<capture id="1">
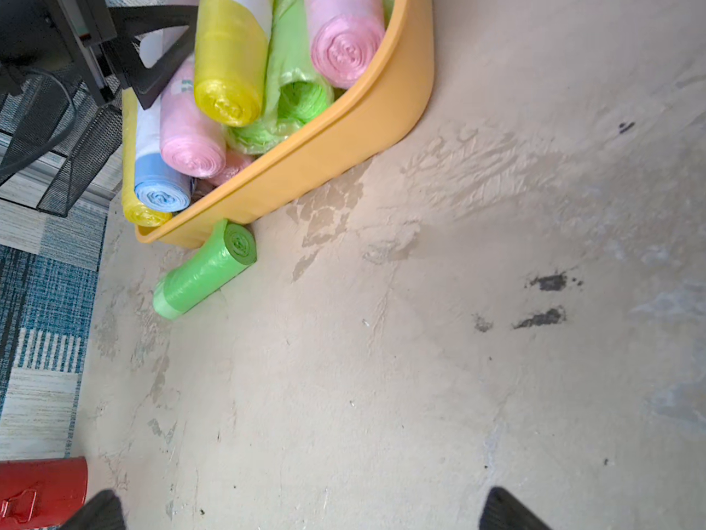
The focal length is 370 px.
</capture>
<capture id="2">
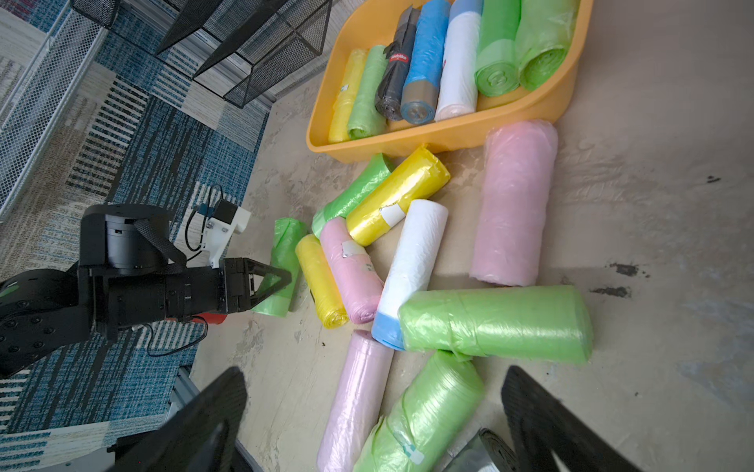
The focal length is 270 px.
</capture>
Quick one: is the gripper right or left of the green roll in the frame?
left
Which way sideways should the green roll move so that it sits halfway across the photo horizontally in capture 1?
right
